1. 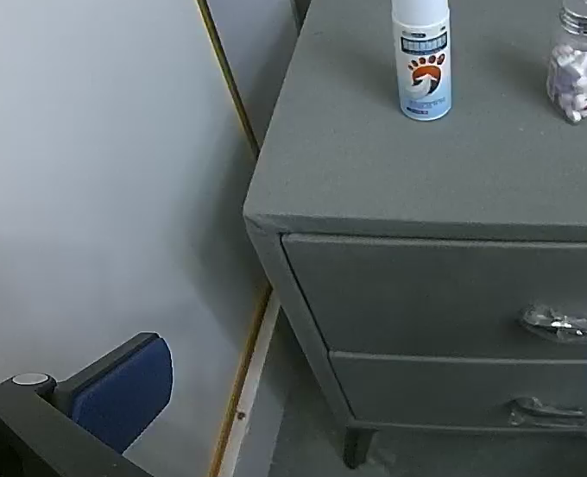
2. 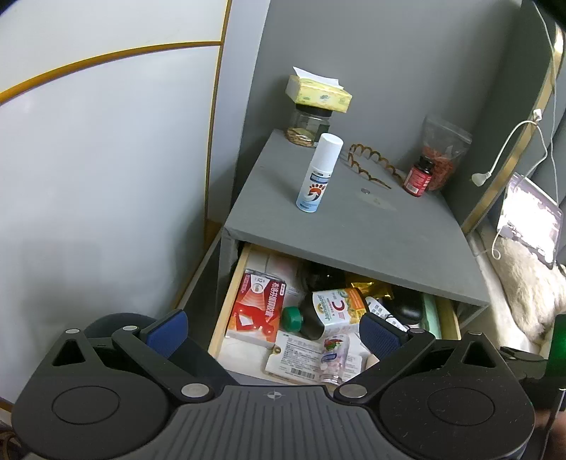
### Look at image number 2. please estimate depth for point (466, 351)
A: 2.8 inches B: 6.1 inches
A

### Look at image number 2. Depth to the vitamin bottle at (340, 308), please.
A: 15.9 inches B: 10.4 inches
A

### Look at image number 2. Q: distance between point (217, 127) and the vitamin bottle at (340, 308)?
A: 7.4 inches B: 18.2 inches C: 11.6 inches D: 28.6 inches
B

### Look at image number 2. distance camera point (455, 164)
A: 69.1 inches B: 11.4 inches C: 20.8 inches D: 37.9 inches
C

